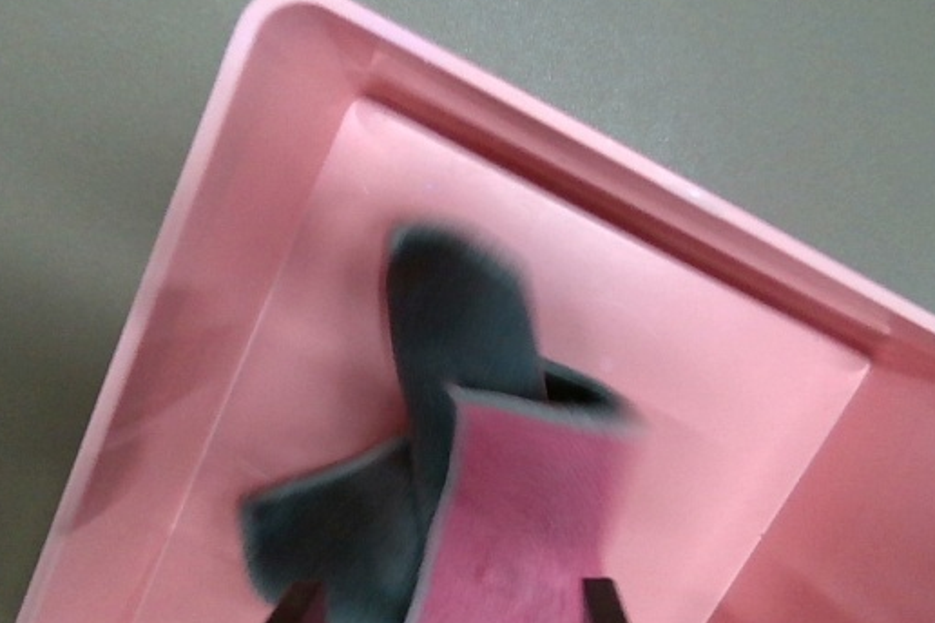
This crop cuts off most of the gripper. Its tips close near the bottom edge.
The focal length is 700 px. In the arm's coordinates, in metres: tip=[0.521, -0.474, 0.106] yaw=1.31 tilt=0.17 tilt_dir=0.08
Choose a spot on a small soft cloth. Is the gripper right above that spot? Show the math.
Small soft cloth: at (450, 540)
Spot straight below the gripper: (453, 484)
Gap right in the picture ≈ -0.001 m
Gap up in the picture ≈ -0.019 m
Picture right, in the arm's axes = (cos(yaw), sin(yaw)) = (cos(1.31), sin(1.31)) = (0.258, 0.966)
Picture up, in the arm's axes = (-sin(yaw), cos(yaw)) = (-0.966, 0.258)
Move = gap right · picture right + gap up · picture up = -0.001 · (0.258, 0.966) + (-0.019) · (-0.966, 0.258) = (0.018, -0.006) m
New position = tip + move = (0.521, -0.474) + (0.018, -0.006) = (0.539, -0.480) m
Distance to move = √(0.018² + (-0.006)²) = 0.019 m
Lined up (within 0.02 m)? 0.019 < 0.02, so yes
